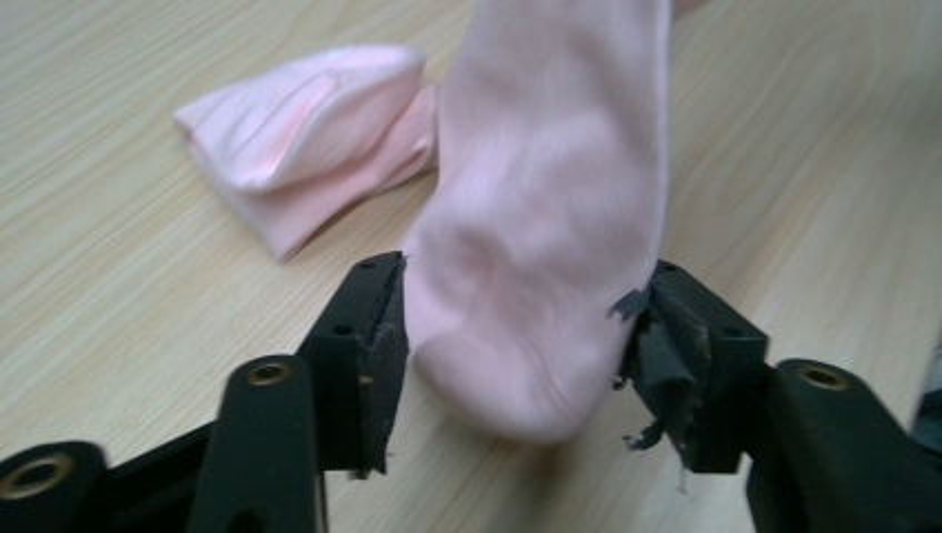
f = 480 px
Camera distance of the sock at (312, 136)? No need to be exact.
Answer: It's about 135 millimeters away.
What is the longest dimension of the sock at (312, 136)? No need to be exact.
Answer: About 81 millimeters, I think.
